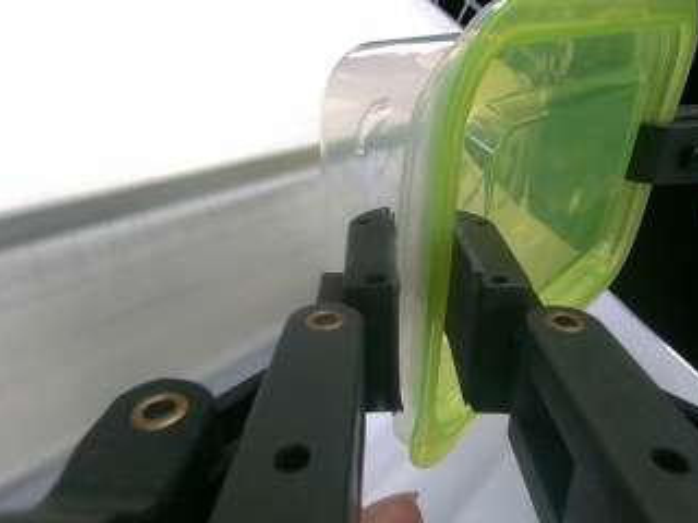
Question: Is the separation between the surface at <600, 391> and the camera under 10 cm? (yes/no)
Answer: Yes

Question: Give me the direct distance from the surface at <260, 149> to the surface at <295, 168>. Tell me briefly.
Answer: I'd say 4.0 cm.

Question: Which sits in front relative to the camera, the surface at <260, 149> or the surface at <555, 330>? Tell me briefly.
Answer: The nearer one is the surface at <555, 330>.

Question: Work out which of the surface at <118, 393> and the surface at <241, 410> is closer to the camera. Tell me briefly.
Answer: It looks like the surface at <241, 410> is nearer.

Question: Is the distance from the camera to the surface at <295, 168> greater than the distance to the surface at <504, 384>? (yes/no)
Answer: Yes

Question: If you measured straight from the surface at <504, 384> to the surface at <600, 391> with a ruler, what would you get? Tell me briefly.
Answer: 2.7 cm

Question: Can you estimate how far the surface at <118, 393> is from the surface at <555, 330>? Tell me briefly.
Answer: Around 29.6 cm.

